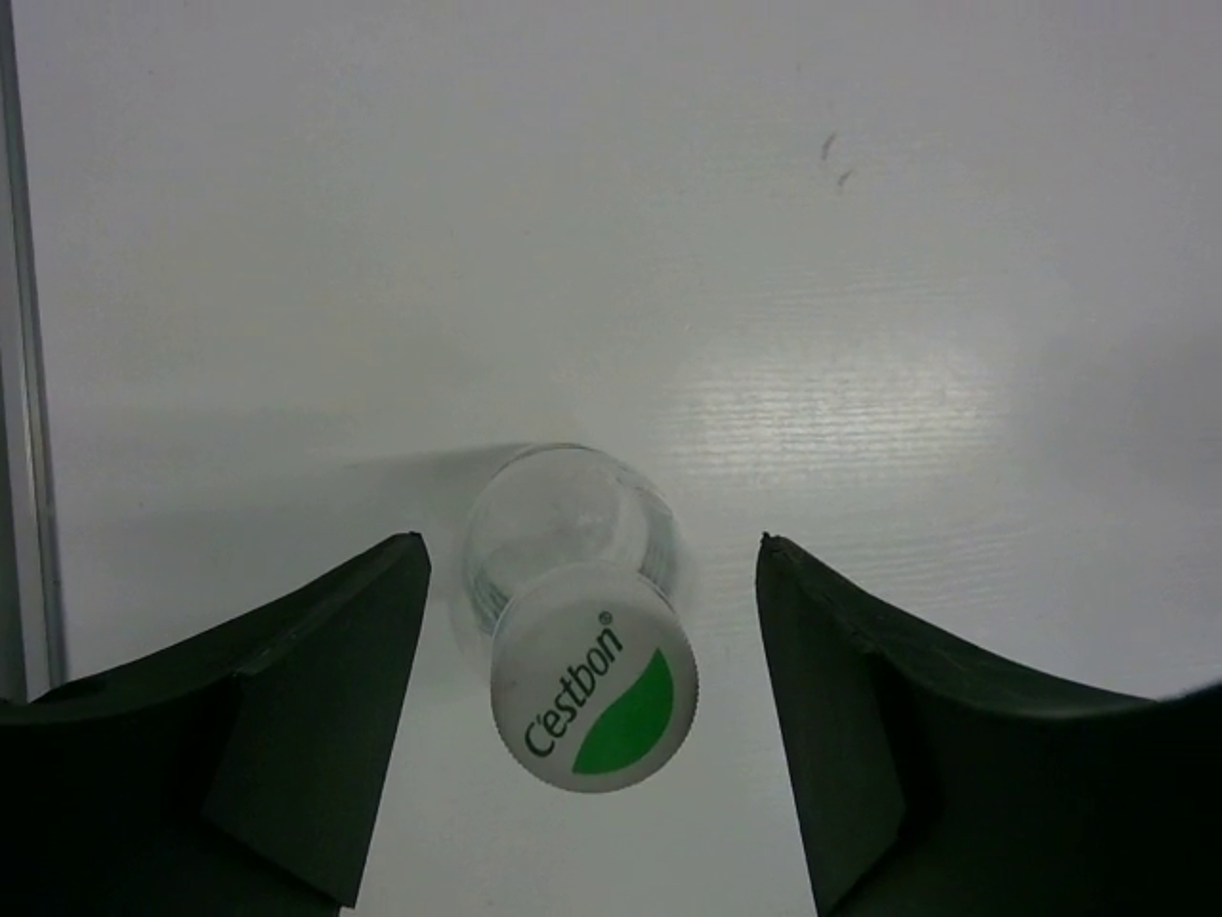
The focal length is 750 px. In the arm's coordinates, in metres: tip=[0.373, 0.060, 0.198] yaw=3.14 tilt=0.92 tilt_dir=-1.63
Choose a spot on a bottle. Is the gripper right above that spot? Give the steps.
Bottle: at (575, 572)
Spot straight below the gripper: (584, 552)
Offset right in the image ≈ -0.002 m
Offset up in the image ≈ -0.001 m
Image right, in the arm's axes = (cos(yaw), sin(yaw)) = (cos(3.14), sin(3.14)) = (-1.000, 0.002)
Image up, in the arm's axes = (-sin(yaw), cos(yaw)) = (-0.002, -1.000)
Move = offset right · image right + offset up · image up = -0.002 · (-1.000, 0.002) + (-0.001) · (-0.002, -1.000) = (0.002, 0.001) m
Goal = tip + move = (0.373, 0.060) + (0.002, 0.001) = (0.375, 0.061) m
Length of the move = √(0.002² + 0.001²) = 0.002 m
Lined up (within 0.02 m)? 0.002 < 0.02, so yes
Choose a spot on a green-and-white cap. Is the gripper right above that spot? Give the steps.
Green-and-white cap: at (596, 688)
Spot straight below the gripper: (584, 552)
Offset right in the image ≈ 0.001 m
Offset up in the image ≈ -0.017 m
Image right, in the arm's axes = (cos(yaw), sin(yaw)) = (cos(3.14), sin(3.14)) = (-1.000, 0.002)
Image up, in the arm's axes = (-sin(yaw), cos(yaw)) = (-0.002, -1.000)
Move = offset right · image right + offset up · image up = 0.001 · (-1.000, 0.002) + (-0.017) · (-0.002, -1.000) = (-0.001, 0.017) m
Goal = tip + move = (0.373, 0.060) + (-0.001, 0.017) = (0.372, 0.077) m
Length of the move = √((-0.001)² + 0.017²) = 0.017 m
Lined up (within 0.02 m)? 0.017 < 0.02, so yes
